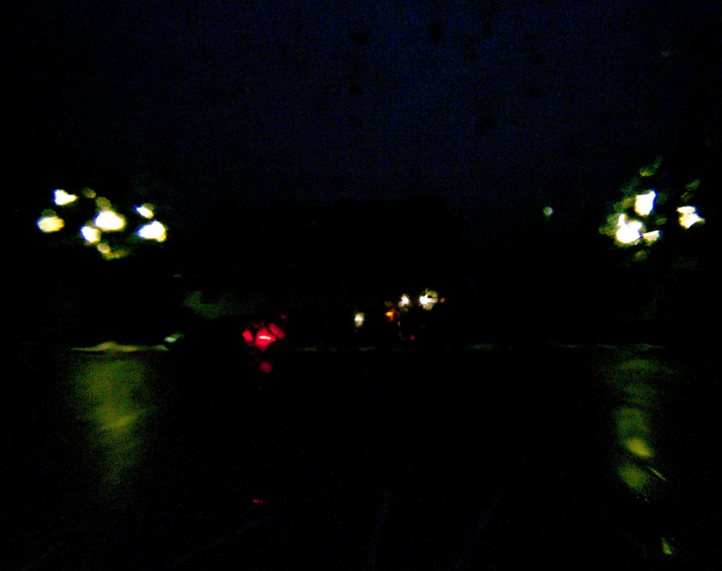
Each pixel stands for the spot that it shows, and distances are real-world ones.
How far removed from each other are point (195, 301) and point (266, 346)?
33.0 ft

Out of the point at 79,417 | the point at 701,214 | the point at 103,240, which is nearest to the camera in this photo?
the point at 79,417

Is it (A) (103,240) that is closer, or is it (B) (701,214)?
(B) (701,214)

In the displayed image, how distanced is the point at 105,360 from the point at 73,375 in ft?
13.3

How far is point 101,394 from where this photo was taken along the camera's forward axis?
7.30m

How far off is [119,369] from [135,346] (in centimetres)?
900

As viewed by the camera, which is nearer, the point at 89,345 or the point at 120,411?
the point at 120,411

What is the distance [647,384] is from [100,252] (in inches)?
1194

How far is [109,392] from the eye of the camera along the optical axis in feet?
24.7

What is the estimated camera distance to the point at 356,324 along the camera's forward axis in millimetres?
19704

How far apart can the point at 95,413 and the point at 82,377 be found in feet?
13.7

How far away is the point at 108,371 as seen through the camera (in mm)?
10339

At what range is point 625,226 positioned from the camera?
26.4 metres

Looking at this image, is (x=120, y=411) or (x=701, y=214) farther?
(x=701, y=214)

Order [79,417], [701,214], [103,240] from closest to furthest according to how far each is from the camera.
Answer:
[79,417] → [701,214] → [103,240]

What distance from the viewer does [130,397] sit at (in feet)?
23.3

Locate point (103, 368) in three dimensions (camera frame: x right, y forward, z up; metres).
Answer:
(-7.89, 10.89, -2.60)

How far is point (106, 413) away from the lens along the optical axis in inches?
237

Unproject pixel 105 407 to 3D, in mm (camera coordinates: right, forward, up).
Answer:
(-4628, 6382, -2242)

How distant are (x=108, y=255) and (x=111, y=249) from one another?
3.06ft

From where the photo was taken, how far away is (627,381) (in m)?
8.03

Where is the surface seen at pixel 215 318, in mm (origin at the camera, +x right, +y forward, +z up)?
(-8528, 20649, -2036)

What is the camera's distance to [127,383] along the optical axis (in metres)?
8.52
